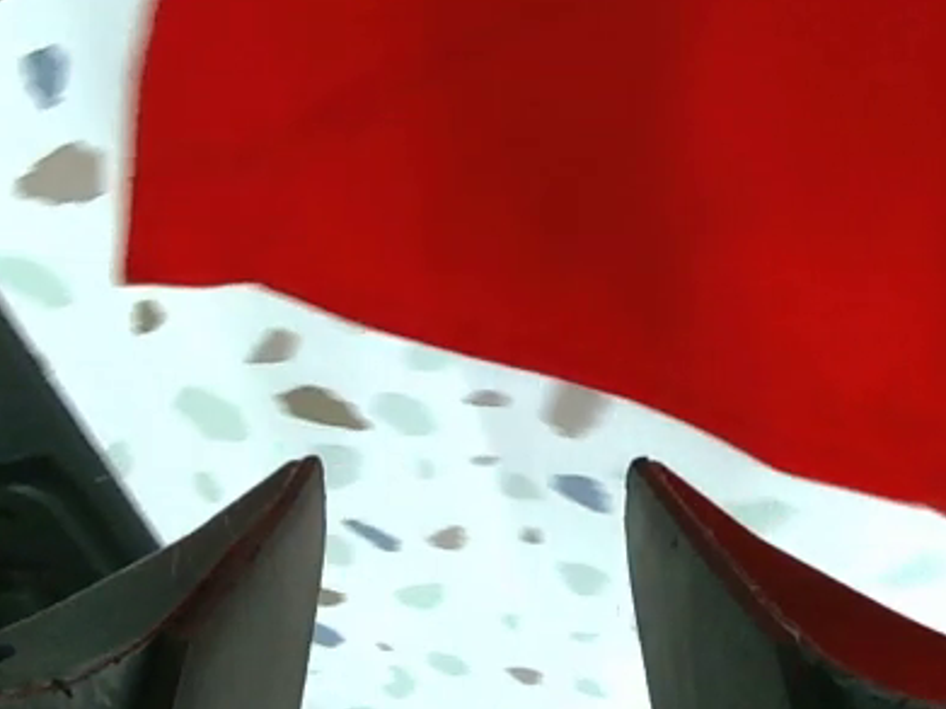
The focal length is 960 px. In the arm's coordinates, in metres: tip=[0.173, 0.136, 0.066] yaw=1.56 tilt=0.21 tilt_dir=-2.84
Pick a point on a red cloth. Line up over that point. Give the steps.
Red cloth: at (782, 107)
Spot straight below the gripper: (492, 282)
Offset right in the picture ~ 0.050 m
Offset up in the picture ~ 0.040 m
Picture right, in the arm's axes = (cos(yaw), sin(yaw)) = (cos(1.56), sin(1.56)) = (0.011, 1.000)
Picture up, in the arm's axes = (-sin(yaw), cos(yaw)) = (-1.000, 0.011)
Move = offset right * picture right + offset up * picture up = 0.050 * (0.011, 1.000) + 0.040 * (-1.000, 0.011) = (-0.039, 0.050) m
Target = tip + move = (0.173, 0.136) + (-0.039, 0.050) = (0.134, 0.186) m
Distance to move = sqrt((-0.039)**2 + 0.050**2) = 0.063 m
Lined up before the move (within 0.02 m)? 0.063 >= 0.02, so no
